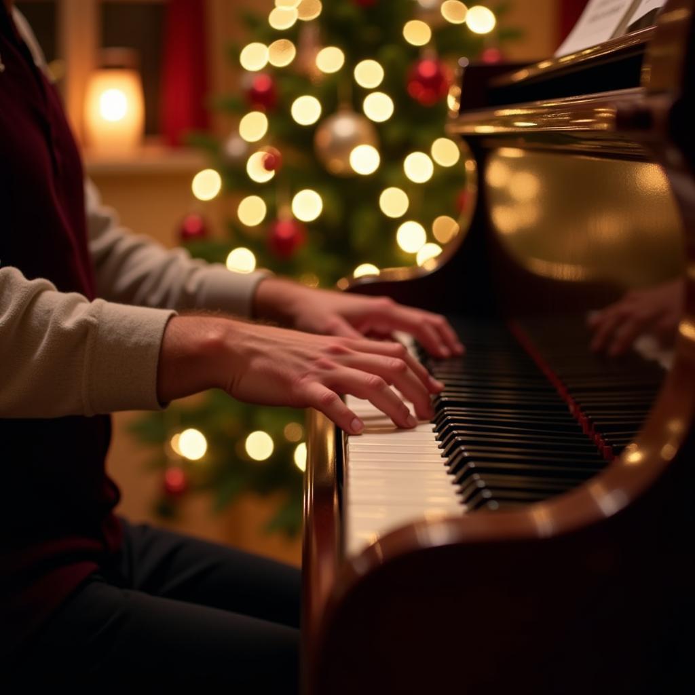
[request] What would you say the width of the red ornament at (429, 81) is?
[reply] 6 centimeters.
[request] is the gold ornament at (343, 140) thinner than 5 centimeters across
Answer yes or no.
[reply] No.
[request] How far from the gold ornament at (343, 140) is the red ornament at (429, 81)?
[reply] 13 centimeters.
